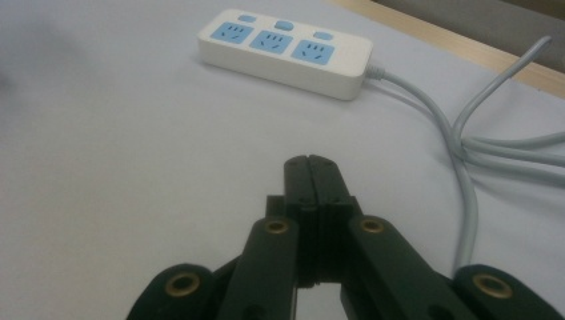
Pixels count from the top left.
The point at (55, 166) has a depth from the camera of 21.8 centimeters.
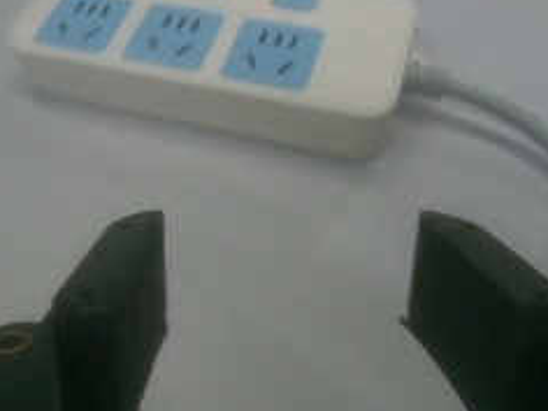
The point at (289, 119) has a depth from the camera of 19.7 centimeters.
